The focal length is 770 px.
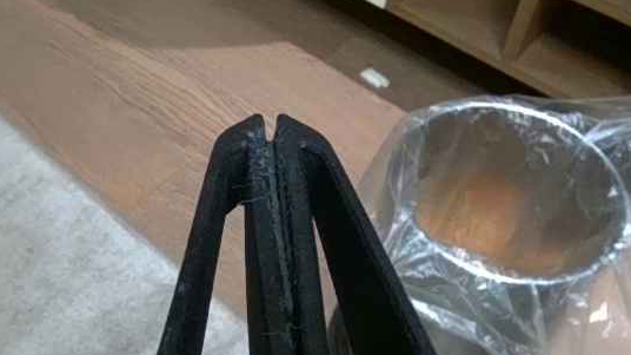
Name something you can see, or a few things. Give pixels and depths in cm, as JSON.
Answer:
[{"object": "trash bin", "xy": [509, 221], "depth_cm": 82.6}]

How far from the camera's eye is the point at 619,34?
1.087 m

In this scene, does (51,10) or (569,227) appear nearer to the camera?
(569,227)

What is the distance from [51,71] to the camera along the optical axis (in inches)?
46.47

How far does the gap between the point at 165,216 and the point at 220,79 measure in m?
0.284

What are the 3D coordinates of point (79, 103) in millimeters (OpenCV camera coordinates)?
(-368, -115, 1139)

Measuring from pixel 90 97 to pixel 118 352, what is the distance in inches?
17.62

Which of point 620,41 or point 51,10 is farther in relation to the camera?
point 51,10

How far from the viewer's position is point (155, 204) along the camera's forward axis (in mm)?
1027

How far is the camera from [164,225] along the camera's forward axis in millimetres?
1004

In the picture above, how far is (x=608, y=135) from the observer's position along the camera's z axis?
0.710 meters

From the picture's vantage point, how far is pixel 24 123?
1.101 metres

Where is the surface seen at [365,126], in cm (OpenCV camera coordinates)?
(6.7, -7.5, 115.7)

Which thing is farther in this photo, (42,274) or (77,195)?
(77,195)

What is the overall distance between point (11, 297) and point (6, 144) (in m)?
0.267

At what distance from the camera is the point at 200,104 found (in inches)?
45.73

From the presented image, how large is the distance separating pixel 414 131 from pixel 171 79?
587mm

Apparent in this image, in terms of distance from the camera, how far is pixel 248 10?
132.2cm
